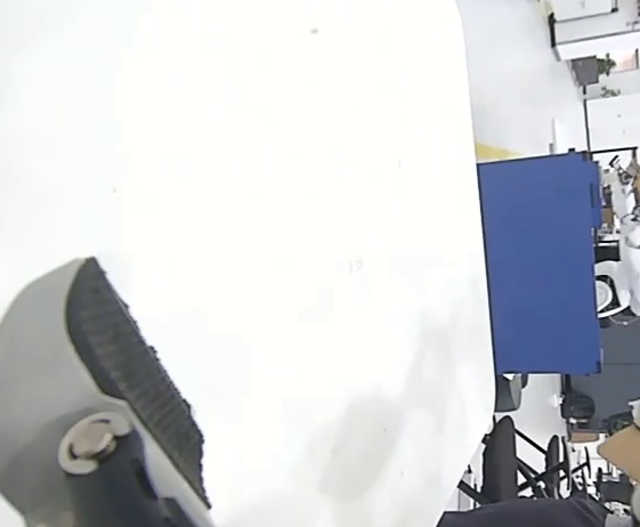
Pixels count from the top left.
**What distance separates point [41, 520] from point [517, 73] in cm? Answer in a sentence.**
The actual distance between point [41, 520] and point [517, 73] is close to 545.5 cm.

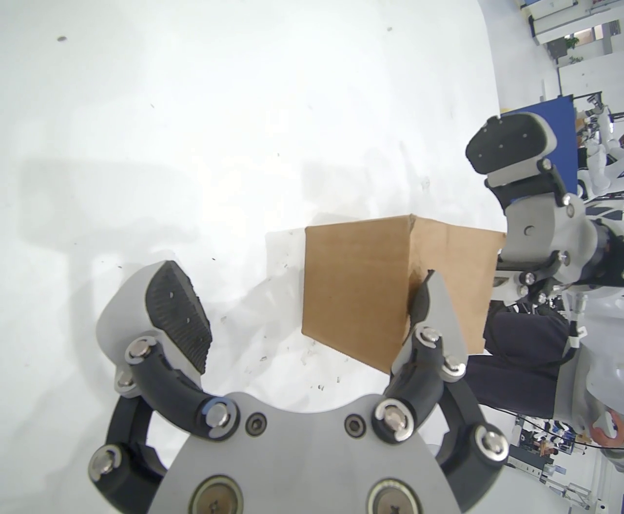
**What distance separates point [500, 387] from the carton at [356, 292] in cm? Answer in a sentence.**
The actual distance between point [500, 387] and the carton at [356, 292] is close to 102.7 cm.

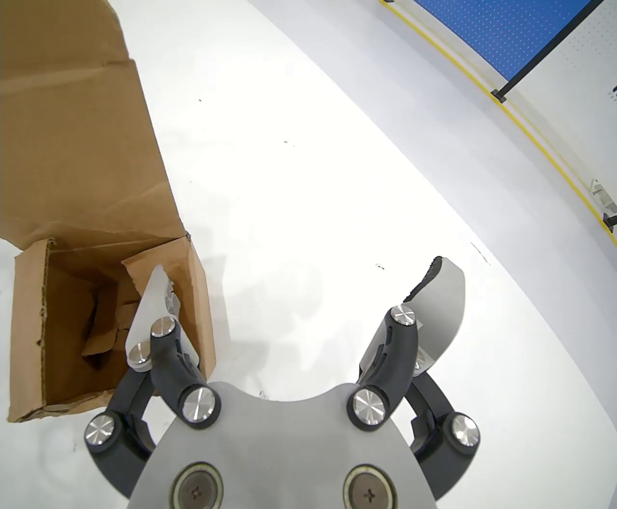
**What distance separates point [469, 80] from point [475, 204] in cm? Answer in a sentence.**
The actual distance between point [469, 80] and point [475, 204] is close to 132.1 cm.

